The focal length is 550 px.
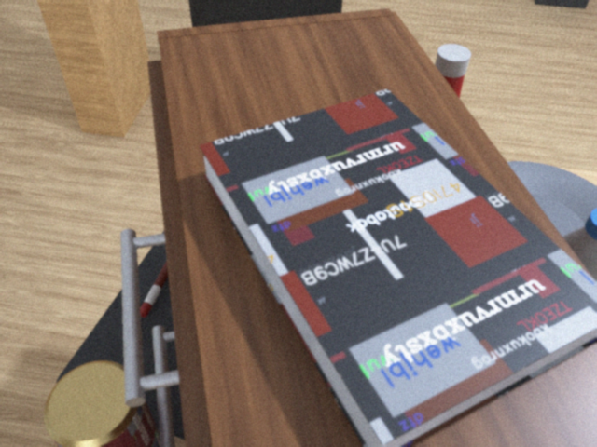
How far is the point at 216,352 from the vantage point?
9.85 inches

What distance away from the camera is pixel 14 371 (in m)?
1.222

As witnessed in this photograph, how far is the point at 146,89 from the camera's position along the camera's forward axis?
190.5 cm

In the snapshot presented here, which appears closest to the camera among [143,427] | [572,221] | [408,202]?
[408,202]

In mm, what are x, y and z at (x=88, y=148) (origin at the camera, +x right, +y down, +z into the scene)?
(-669, -239, 1740)

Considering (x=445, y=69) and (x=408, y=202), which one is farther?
(x=445, y=69)

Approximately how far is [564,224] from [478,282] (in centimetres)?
48.8

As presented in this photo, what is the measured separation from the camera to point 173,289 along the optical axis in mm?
291

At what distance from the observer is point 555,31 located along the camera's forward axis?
2311mm

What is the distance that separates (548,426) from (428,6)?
2.490m

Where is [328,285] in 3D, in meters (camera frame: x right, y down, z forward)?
(0.014, 0.028, 0.248)

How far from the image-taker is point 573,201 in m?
0.694

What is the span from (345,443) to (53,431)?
0.244 metres

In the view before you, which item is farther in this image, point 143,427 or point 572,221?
point 572,221

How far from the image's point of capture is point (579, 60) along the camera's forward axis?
2.159 m

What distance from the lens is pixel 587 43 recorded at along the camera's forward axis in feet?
7.376

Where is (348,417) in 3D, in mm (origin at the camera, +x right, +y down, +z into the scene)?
(21, 82, 230)

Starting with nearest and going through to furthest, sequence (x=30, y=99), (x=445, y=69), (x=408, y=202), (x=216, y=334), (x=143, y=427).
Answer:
(x=216, y=334), (x=408, y=202), (x=143, y=427), (x=445, y=69), (x=30, y=99)

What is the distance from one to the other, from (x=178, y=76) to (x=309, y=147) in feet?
0.472

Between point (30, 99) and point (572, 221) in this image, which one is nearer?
point (572, 221)

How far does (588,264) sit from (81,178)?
58.80 inches

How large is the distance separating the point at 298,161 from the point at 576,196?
527 millimetres

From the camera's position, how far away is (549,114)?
191.3 centimetres
